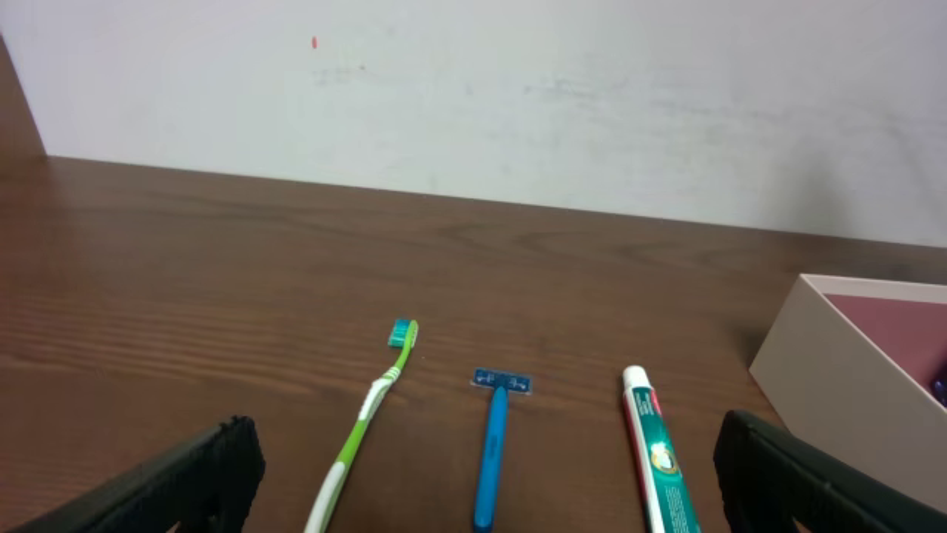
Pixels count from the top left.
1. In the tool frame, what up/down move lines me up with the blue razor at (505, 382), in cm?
down: 14.5 centimetres
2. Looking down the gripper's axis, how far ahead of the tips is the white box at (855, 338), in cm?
approximately 16.2 centimetres
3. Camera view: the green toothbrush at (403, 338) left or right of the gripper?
left
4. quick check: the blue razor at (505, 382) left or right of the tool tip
right
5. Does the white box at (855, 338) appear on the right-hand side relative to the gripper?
yes
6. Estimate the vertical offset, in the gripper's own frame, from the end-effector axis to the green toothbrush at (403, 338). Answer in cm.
down: 13.4 centimetres
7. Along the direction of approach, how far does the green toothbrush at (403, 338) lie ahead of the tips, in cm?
approximately 23.0 centimetres
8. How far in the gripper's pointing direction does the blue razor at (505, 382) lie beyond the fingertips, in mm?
approximately 193 millimetres
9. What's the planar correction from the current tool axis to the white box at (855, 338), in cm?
right: 22.2 centimetres, down: 8.7 centimetres
